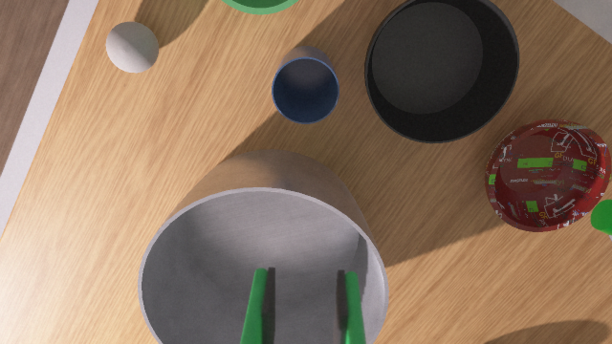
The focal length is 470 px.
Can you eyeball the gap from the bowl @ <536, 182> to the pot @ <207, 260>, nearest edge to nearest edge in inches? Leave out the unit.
4.2
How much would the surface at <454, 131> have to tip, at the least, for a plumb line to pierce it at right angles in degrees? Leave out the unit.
85
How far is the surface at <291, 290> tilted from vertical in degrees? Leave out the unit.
90
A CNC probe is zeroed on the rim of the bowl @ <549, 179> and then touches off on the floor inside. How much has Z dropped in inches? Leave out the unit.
1.3
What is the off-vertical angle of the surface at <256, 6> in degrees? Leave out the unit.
12
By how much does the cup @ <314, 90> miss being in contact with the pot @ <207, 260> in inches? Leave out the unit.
1.5
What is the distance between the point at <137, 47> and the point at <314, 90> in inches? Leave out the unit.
5.7
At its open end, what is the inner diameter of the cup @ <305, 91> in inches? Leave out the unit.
1.9
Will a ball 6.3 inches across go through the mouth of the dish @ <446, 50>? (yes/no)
No.
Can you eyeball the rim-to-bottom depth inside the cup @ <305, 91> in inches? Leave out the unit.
2.6
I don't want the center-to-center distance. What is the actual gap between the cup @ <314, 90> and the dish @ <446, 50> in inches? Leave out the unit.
0.8
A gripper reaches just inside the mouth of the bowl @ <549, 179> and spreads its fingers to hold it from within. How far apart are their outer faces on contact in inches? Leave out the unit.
3.6
